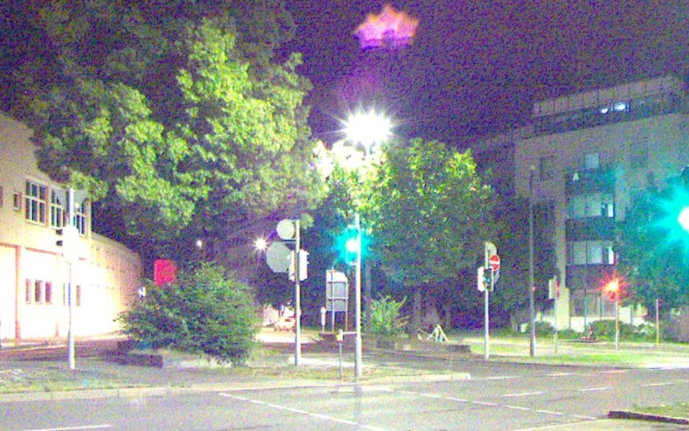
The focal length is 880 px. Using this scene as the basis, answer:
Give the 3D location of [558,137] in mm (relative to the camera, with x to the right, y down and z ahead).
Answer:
(16985, -5887, 74847)

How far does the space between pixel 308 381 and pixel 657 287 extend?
52259 mm

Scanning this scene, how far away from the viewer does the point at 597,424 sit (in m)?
11.5

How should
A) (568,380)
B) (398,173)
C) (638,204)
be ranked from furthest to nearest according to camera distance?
(638,204) → (398,173) → (568,380)

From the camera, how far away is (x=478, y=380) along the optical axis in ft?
63.2

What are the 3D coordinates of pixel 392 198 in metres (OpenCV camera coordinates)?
(2.04, -0.66, 39.74)

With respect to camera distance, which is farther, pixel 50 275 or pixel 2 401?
pixel 50 275

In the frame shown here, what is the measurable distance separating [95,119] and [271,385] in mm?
9292

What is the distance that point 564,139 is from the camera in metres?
74.5

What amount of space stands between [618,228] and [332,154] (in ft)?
89.3

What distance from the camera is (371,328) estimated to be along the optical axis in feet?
142

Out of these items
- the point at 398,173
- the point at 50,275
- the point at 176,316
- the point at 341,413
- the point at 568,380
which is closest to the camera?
the point at 341,413

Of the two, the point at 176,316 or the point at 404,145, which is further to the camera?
the point at 404,145

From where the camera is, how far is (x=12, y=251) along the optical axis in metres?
46.8

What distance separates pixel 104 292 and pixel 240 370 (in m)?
47.4

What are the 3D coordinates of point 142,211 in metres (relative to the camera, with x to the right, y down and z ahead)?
(-5.16, -0.11, 21.96)

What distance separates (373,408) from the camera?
12963 millimetres

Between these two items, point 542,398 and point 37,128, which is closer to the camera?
point 542,398

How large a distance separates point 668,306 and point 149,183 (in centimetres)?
5476

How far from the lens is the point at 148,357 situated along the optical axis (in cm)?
2265

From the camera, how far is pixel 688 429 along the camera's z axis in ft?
37.9

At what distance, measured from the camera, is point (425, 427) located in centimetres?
990

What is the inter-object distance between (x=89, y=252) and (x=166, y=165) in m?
40.2
